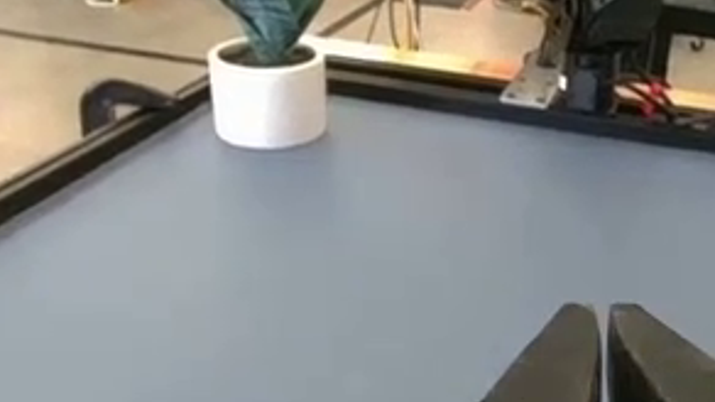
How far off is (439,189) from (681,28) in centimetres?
61.2

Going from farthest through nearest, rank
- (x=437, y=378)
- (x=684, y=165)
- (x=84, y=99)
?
(x=84, y=99), (x=684, y=165), (x=437, y=378)

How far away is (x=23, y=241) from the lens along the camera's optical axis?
23.98 inches

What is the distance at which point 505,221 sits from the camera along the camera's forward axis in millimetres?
621

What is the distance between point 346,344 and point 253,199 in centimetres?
19.9

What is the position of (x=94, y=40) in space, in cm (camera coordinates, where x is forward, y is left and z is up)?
(404.8, 119.2, 75.2)

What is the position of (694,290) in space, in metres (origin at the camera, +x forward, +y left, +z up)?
(0.529, -0.237, -0.064)

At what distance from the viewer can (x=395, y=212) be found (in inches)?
25.03

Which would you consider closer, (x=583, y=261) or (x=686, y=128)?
(x=583, y=261)

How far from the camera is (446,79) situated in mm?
881

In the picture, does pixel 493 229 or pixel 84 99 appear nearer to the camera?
pixel 493 229

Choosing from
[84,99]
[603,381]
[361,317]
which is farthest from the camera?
[84,99]

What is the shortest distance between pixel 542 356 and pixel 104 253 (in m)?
0.539

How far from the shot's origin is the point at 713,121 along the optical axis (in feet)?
2.403

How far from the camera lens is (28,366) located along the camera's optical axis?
486 millimetres

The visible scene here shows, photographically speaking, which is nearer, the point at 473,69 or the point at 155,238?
the point at 155,238

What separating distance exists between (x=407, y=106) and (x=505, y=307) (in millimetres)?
361

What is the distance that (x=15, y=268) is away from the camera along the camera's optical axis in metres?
0.577

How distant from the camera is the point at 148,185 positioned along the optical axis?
0.684 meters

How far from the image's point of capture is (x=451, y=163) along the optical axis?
0.714 metres

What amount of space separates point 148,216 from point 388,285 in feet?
0.654

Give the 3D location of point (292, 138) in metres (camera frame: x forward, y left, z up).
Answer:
(0.745, 0.054, 0.056)

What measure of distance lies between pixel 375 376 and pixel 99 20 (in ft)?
13.762
